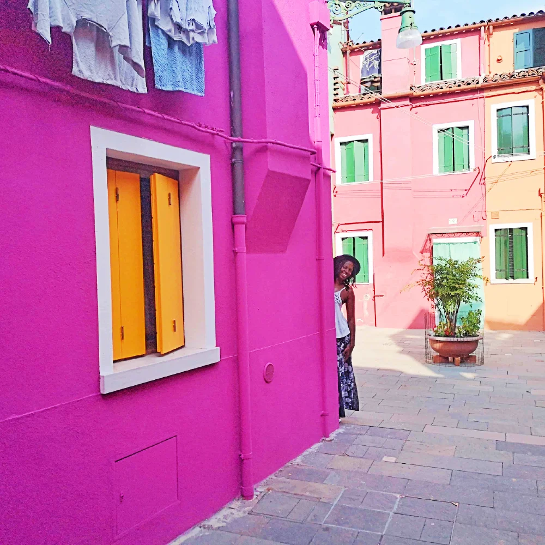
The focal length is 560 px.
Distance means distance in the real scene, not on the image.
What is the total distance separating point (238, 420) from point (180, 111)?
244 cm

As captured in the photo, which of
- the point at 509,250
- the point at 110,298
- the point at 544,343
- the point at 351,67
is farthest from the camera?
the point at 351,67

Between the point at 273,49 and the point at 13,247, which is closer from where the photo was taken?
the point at 13,247

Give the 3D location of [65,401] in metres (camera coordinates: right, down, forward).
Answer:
(-1.12, 0.70, 3.01)

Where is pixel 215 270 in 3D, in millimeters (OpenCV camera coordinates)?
(-445, -19, 4309)

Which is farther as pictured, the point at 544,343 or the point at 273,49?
the point at 544,343

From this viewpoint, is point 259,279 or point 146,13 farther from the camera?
point 259,279

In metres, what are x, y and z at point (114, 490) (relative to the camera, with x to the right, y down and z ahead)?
(-0.94, 1.30, 3.31)

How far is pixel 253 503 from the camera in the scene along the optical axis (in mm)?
4352

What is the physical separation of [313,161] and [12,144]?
3.36m

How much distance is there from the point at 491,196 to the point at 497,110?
2.39 m

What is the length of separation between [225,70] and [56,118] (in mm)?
1808

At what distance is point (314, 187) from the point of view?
5.77 meters

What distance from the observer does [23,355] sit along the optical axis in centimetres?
281

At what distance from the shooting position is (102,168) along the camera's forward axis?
3303mm

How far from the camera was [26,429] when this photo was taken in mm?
2793

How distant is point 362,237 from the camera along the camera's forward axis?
16.9 meters

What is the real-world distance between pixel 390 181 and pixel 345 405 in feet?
35.4

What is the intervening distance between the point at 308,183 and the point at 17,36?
287cm

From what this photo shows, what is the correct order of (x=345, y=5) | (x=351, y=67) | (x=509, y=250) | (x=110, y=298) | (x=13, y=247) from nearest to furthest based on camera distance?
(x=13, y=247)
(x=110, y=298)
(x=345, y=5)
(x=509, y=250)
(x=351, y=67)

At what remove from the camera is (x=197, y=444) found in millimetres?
4055

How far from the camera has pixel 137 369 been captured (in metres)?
3.45

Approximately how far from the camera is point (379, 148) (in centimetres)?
1670
